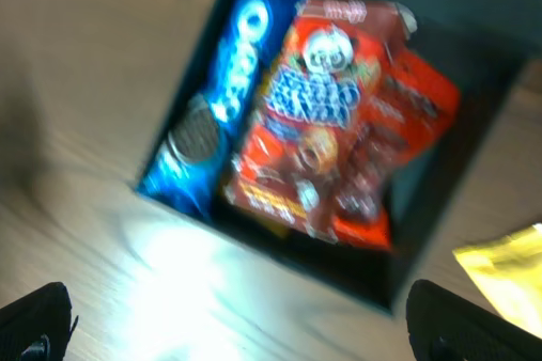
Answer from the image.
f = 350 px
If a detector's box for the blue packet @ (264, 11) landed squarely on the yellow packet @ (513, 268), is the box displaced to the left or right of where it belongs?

right

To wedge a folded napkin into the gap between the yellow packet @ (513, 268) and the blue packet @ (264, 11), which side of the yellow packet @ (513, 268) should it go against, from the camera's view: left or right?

left

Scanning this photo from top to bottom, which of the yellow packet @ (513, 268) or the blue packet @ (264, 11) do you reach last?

the yellow packet

